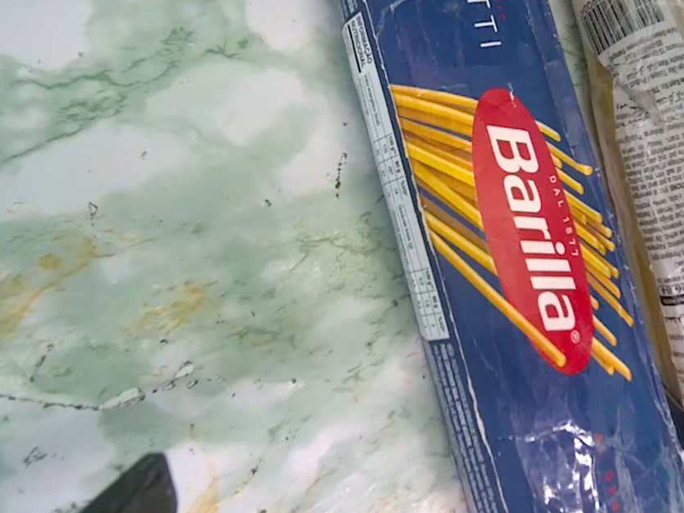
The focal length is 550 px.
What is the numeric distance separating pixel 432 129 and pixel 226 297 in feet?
0.272

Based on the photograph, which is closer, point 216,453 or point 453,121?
point 453,121

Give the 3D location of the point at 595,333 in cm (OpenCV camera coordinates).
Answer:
(8.1, 2.2, 16.9)

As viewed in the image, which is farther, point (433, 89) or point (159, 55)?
point (159, 55)

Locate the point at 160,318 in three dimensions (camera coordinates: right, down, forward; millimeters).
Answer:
(-53, 16, 185)

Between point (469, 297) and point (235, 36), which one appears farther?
point (235, 36)

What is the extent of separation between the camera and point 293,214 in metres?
0.193

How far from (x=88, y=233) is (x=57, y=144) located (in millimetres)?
27

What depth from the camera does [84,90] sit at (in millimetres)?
182

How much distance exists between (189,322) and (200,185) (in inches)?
1.60

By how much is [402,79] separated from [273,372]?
0.320 ft

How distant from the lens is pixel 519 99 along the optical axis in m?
0.169

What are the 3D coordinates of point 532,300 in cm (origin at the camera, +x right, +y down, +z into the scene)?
(5.9, 1.2, 16.3)

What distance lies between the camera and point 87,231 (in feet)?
0.596

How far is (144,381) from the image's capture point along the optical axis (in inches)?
7.24

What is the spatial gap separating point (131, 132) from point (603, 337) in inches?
6.37

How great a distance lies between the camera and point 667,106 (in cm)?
18.5

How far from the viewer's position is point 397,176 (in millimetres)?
173

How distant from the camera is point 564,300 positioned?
165 millimetres

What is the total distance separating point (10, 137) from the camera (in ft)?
0.585

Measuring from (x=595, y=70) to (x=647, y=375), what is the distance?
10.9cm
